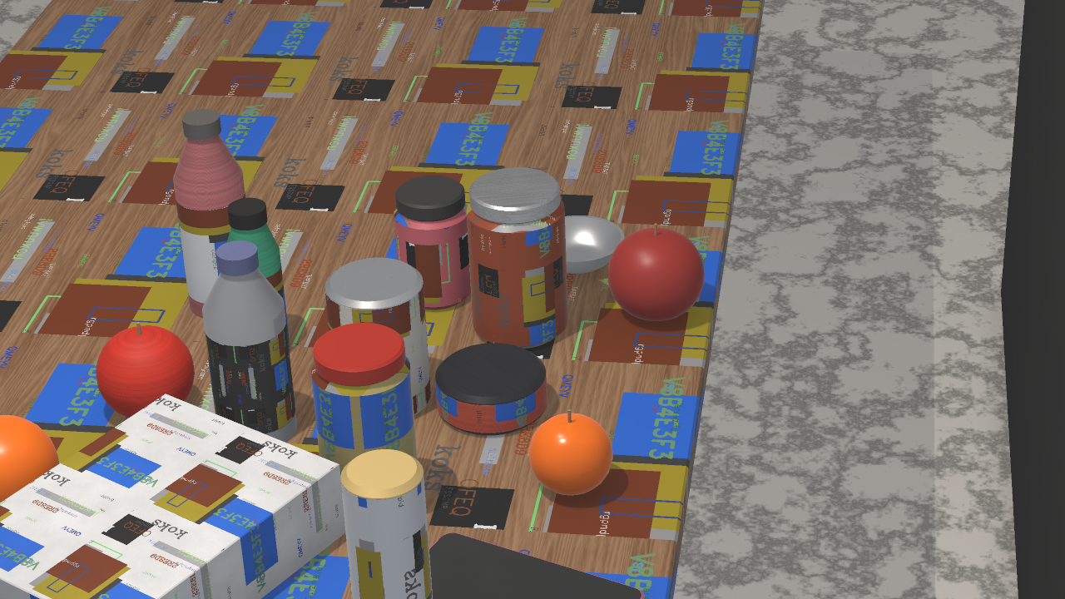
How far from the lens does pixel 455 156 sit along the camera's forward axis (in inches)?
82.94

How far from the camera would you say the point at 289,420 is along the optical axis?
67.00 inches

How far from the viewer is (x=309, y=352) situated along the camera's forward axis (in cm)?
181.6

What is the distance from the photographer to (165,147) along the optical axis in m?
2.145

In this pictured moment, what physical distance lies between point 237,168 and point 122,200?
269 mm

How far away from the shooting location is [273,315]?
165.0 cm

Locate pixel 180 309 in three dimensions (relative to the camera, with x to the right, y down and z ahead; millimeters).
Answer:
(-294, 8, 1882)

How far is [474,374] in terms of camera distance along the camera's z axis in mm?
1712

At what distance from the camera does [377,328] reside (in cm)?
159.1

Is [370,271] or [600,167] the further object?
[600,167]

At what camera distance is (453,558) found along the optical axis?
5.114ft

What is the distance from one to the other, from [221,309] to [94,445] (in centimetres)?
13.5

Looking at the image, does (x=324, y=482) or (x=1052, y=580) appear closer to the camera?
(x=324, y=482)

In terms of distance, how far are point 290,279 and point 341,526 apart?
0.376 metres

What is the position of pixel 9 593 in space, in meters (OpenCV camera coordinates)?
(-0.343, 0.193, 1.473)

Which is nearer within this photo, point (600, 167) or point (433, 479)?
point (433, 479)

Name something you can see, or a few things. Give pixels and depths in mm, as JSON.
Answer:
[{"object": "bottle", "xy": [204, 200], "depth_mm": 1808}]

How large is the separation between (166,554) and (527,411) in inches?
13.00
